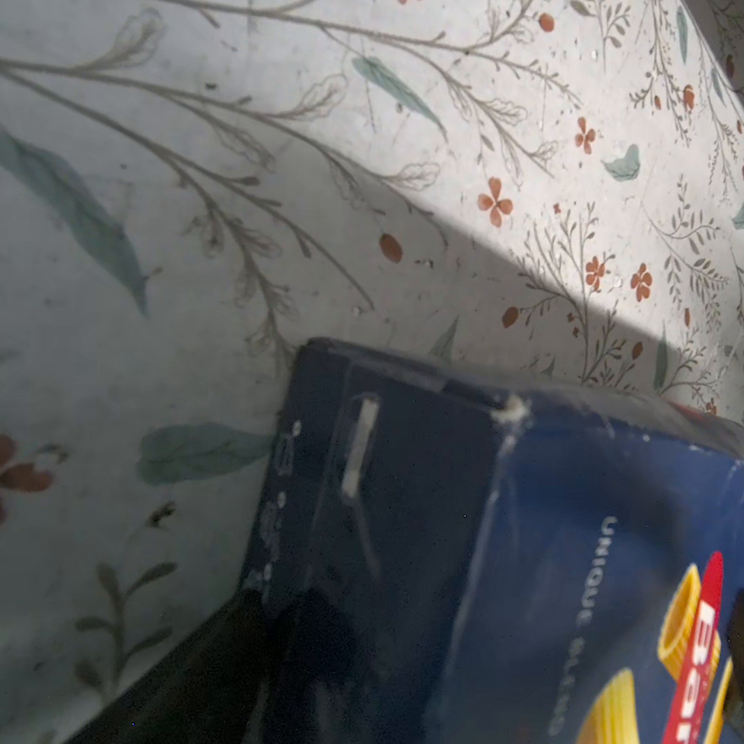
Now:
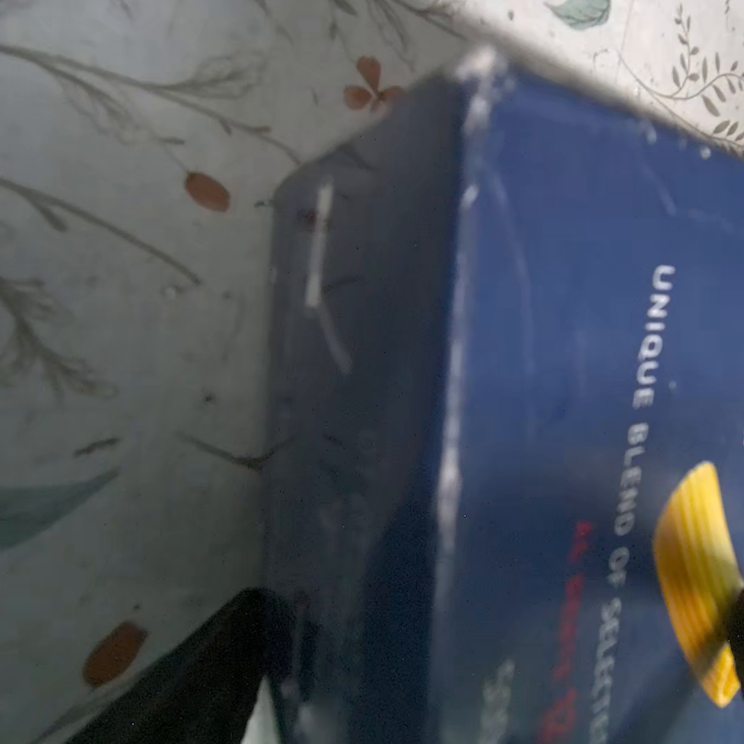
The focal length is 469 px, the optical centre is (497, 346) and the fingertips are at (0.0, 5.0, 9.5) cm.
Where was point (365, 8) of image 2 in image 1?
[499, 147]
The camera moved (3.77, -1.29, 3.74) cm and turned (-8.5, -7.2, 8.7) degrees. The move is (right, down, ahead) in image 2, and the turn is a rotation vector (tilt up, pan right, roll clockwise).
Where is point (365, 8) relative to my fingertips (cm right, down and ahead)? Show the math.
Same point in image 1: (499, 147)
Lens distortion: small
Without the rotation = (499, 147) rotated by (8.5, 7.2, -8.7) degrees = (522, 55)
Shift in x = 522 − 365 = 157 px
Pixels from centre = 522 − 497 = 25 px
Depth = (focal length × move right − pixels from centre × move ahead) / shift = (469 × 3.77 − 25 × 3.74) / 157 = (1768.13 − 93.5) / 157 = 1674.63 / 157 = 10.7 cm
Right of the camera ≈ -3.0 cm
Down from the camera ≈ -7.2 cm
Offset = (right, down, depth) − fingertips = (-3.0, -7.2, 10.7) − (0.0, 5.0, 9.5) = (-3.0, -12.2, 1.2) cm
Would the fingertips close on that exact spot? no
